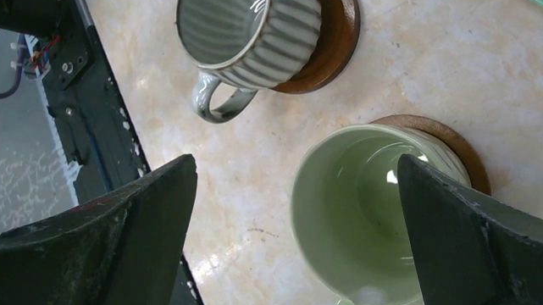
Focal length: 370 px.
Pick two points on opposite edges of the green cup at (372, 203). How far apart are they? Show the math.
Real size ≈ 8.8 cm
Opposite edges: (332, 291), (407, 128)
Apparent size = √((407 − 332)² + (291 − 128)²) = 179 px
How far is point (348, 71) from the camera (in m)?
0.29
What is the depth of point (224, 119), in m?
0.28
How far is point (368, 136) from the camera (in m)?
0.20
